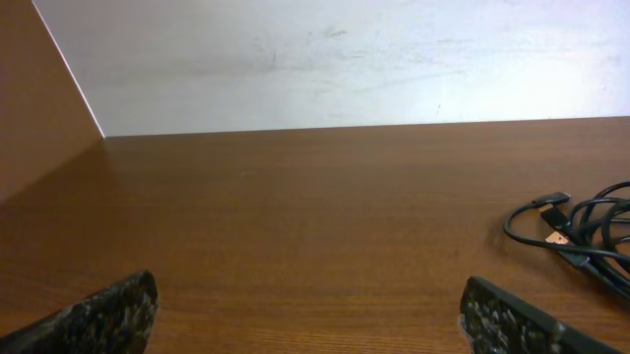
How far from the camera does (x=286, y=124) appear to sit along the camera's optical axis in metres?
0.647

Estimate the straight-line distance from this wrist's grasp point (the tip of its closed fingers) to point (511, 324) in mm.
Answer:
51

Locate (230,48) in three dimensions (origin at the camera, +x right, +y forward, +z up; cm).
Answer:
(-15.4, 57.9, 23.5)

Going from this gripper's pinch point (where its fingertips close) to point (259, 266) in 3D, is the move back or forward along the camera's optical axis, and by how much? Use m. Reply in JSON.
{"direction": "forward", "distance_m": 0.242}

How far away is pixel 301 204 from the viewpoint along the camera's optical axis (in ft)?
1.405

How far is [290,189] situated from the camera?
0.462 m

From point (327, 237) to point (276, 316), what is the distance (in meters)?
0.110

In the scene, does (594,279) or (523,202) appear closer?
(594,279)

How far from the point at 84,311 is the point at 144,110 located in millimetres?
695

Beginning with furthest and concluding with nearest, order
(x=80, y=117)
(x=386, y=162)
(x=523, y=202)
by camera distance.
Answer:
(x=80, y=117) → (x=386, y=162) → (x=523, y=202)

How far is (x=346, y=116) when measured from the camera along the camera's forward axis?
0.624 meters

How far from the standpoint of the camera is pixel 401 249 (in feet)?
1.117

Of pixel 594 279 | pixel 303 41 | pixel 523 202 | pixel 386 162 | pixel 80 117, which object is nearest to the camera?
pixel 594 279

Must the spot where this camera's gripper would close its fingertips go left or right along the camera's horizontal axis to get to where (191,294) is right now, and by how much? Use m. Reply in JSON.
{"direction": "left", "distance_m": 0.122}

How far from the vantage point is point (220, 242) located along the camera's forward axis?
1.238 ft

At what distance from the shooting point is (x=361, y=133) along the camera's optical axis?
0.603 m

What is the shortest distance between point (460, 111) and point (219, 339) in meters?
0.543

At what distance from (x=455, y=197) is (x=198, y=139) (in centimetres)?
49.7

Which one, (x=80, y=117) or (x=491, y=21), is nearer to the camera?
(x=491, y=21)

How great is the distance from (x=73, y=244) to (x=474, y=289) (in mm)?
472

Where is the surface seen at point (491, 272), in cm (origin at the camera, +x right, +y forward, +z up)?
(16.8, 30.3, -9.1)

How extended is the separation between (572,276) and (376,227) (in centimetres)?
18.8

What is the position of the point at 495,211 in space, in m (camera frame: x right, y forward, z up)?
(0.213, 0.377, -0.040)

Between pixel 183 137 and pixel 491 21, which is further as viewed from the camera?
pixel 183 137

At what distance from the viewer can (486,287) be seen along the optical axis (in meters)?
0.084

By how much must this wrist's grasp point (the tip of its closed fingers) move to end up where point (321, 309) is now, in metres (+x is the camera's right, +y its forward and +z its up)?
(0.006, 0.191, -0.084)

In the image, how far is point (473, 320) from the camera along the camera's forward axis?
0.089 m
